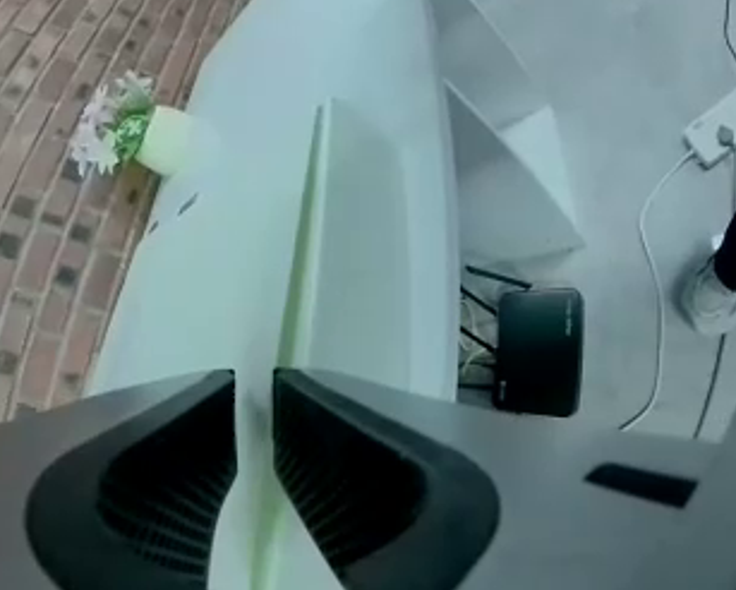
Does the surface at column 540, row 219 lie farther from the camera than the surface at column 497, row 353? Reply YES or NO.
NO
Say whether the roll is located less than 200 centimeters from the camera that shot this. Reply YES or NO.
no roll in this image
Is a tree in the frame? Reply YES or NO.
NO
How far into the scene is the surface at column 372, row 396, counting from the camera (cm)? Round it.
10
